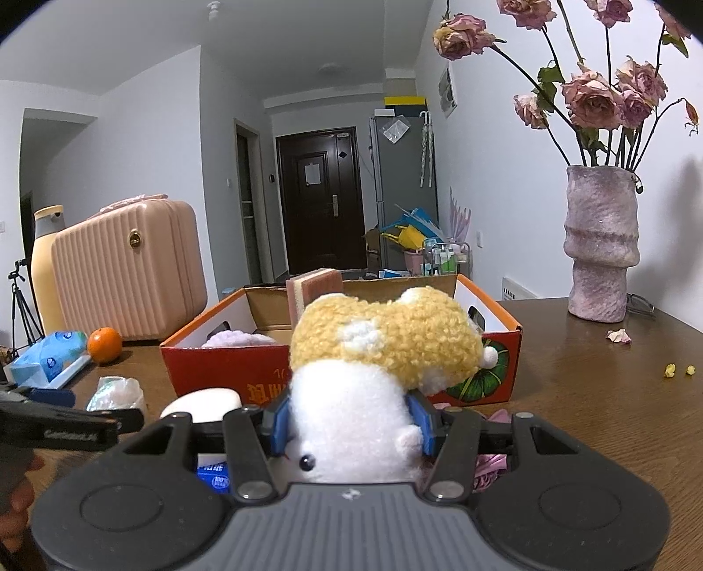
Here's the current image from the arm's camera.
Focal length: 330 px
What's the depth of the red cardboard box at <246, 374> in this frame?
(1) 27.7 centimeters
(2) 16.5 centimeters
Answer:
1
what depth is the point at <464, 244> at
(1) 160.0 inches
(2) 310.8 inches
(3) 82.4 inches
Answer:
3
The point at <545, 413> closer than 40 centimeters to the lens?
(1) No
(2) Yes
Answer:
2
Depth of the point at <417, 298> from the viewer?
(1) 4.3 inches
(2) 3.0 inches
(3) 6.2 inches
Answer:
3
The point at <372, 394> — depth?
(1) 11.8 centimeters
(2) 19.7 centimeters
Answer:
1
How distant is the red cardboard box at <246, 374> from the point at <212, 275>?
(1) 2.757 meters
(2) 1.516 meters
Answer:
1
